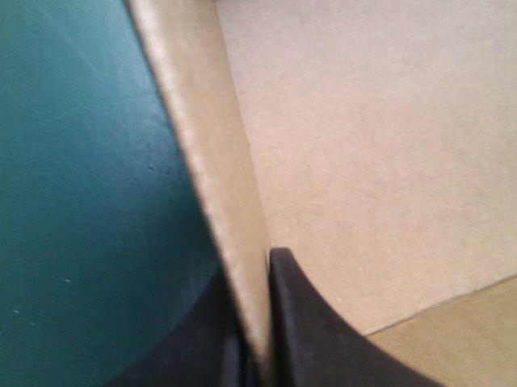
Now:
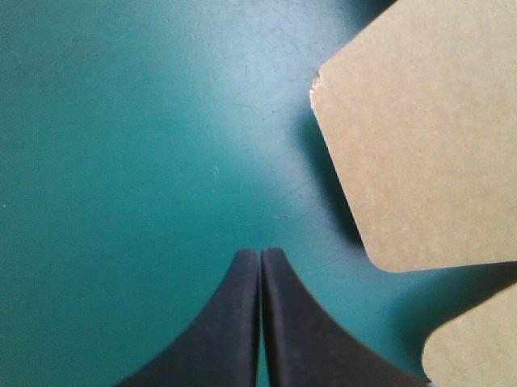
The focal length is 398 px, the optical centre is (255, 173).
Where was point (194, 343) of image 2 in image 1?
on the gripper
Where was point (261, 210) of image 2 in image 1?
out of view
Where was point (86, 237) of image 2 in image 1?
out of view
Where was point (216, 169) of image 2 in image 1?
out of view
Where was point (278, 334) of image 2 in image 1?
on the gripper
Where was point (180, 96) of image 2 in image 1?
out of view
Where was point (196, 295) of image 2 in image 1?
out of view
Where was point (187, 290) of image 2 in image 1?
out of view
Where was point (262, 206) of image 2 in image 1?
out of view
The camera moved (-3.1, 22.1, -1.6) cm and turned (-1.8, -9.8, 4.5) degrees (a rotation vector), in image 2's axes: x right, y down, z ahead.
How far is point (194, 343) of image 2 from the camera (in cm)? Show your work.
Match in image 1: it moves with the camera, so can't triangulate
Estimated depth ≈ 7.2 cm
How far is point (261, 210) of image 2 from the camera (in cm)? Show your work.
Match in image 1: out of view, so can't triangulate
Estimated depth ≈ 25.3 cm
